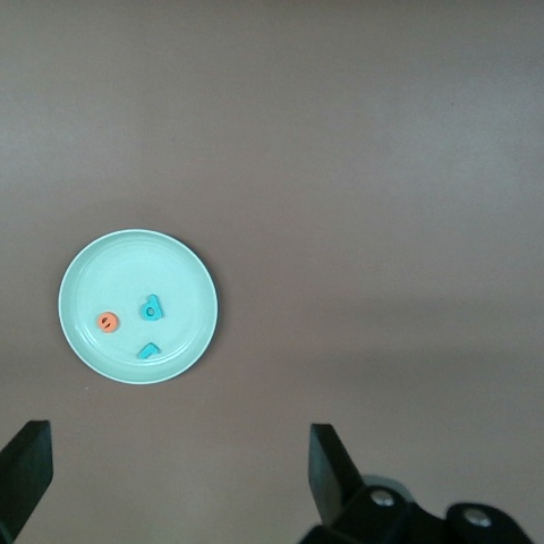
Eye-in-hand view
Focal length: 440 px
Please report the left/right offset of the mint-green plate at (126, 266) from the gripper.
It's 96 mm to the left.
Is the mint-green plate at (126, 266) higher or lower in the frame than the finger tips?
In the frame, the mint-green plate at (126, 266) appears higher than the finger tips.
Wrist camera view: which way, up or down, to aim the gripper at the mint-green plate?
Needs to go up.
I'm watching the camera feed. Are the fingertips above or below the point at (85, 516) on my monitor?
In the shot, the fingertips are above the point at (85, 516).
